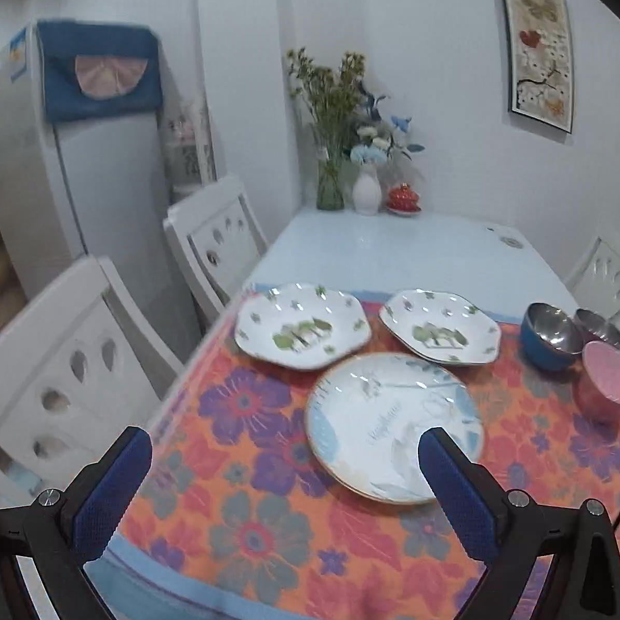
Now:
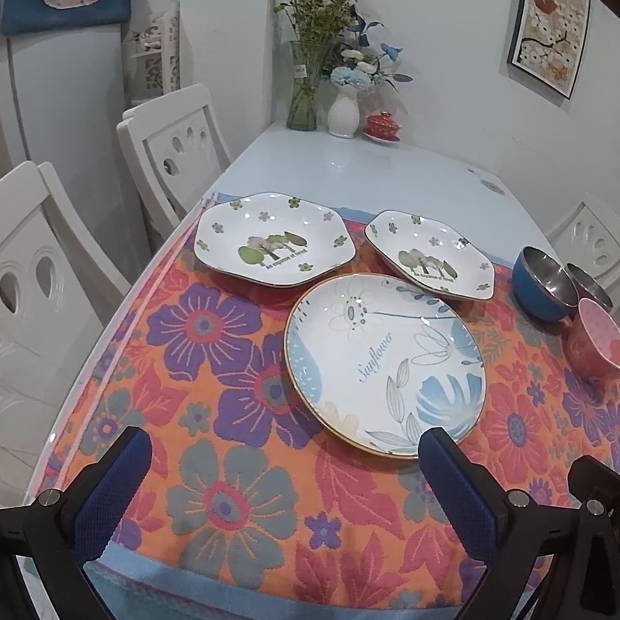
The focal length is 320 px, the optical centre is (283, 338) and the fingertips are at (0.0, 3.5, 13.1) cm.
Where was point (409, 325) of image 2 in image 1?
[417, 393]
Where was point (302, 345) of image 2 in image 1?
[322, 416]
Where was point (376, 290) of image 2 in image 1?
[388, 366]
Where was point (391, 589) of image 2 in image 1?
[388, 612]
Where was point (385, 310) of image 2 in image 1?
[396, 382]
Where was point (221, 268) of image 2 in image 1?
[258, 354]
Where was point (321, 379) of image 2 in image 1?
[338, 443]
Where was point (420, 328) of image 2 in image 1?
[427, 395]
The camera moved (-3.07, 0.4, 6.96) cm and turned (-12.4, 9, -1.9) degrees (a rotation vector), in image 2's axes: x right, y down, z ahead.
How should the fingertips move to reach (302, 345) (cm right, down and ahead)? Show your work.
Match in image 1: (322, 416)
Lens distortion: small
With the camera's turn undone = (322, 416) rotated by (12.4, -9, 1.9) degrees = (270, 345)
Shift in x = 270 - 302 = -32 px
Pixels from centre = 270 - 283 = -13 px
Depth = (focal length * move right - pixels from centre * move ahead) / shift = (320 * (-3.07) - (-13) * 6.96) / (-32) = (-982.4 - (-90.48)) / (-32) = -891.92 / (-32) = 27.9 cm
Right of the camera = (x - centre x) * depth / focal length = (302 - 283) * 27.9 / 320 = 1.7 cm
Down from the camera = (y - centre y) * depth / focal length = (345 - 338) * 27.9 / 320 = 0.6 cm
From the fingertips = (right, down, depth) - fingertips = (1.7, 0.6, 27.9) - (0.0, 3.5, 13.1) = (1.7, -2.9, 14.8) cm
Between the fingers? no
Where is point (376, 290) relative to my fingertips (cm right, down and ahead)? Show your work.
Match in image 1: (388, 366)
Lens distortion: small
With the camera's turn undone = (388, 366) rotated by (12.4, -9, 1.9) degrees = (335, 299)
Shift in x = 335 - 376 = -41 px
Pixels from centre = 335 - 283 = 52 px
Depth = (focal length * move right - pixels from centre * move ahead) / shift = (320 * (-3.07) - 52 * 6.96) / (-41) = (-982.4 - 361.92) / (-41) = -1344.32 / (-41) = 32.8 cm
Right of the camera ~ 9.9 cm
Down from the camera ~ -5.0 cm
From the fingertips = (right, down, depth) - fingertips = (9.9, -5.0, 32.8) - (0.0, 3.5, 13.1) = (9.9, -8.5, 19.7) cm
Between the fingers? no
